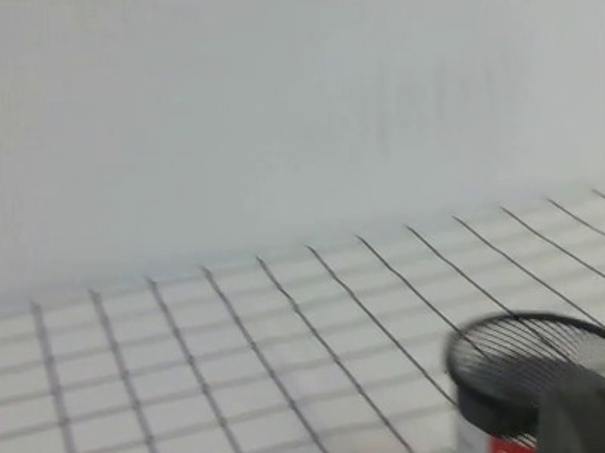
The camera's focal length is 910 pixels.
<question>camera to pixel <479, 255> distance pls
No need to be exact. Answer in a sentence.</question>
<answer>It's roughly 76 cm from the lens.</answer>
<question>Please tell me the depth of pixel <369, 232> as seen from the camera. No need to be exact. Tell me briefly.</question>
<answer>Depth: 81 cm.</answer>
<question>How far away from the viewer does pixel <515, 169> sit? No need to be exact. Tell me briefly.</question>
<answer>Around 85 cm.</answer>
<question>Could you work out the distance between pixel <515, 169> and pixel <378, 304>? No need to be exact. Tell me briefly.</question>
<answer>Looks like 24 cm.</answer>
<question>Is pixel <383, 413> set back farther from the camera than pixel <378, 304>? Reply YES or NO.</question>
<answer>NO</answer>
